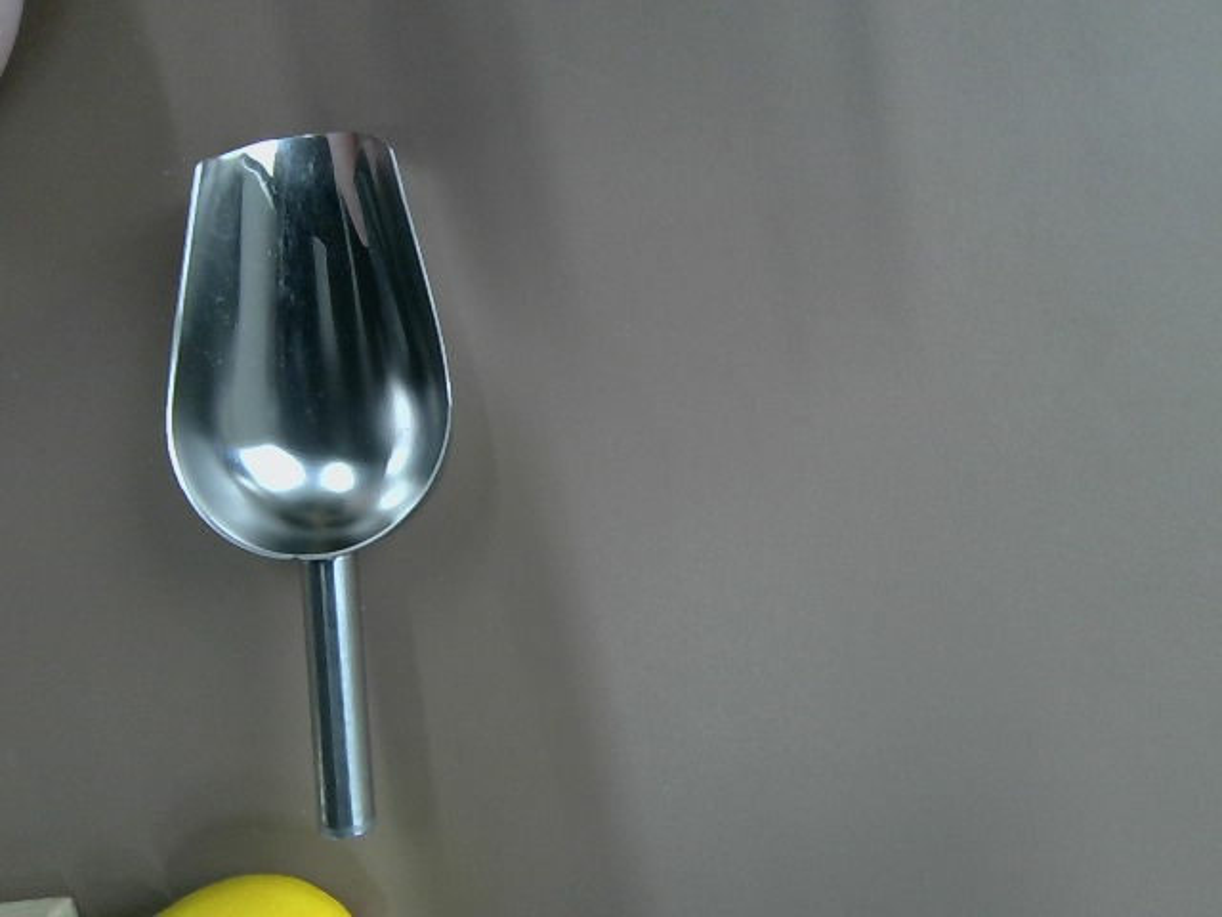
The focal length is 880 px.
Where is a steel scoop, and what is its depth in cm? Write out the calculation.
Location: (316, 383)
Edge pixels: (173, 466), (426, 494)
Size in the image = √((426 − 173)² + (494 − 466)²) = 255 px
True size ≈ 8.5 cm
Depth = focal length × true size / size in the image = 880 × 8.5 / 255 = 29.3 cm
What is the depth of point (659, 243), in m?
0.313
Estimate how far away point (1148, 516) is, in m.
0.316
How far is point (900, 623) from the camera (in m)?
0.329
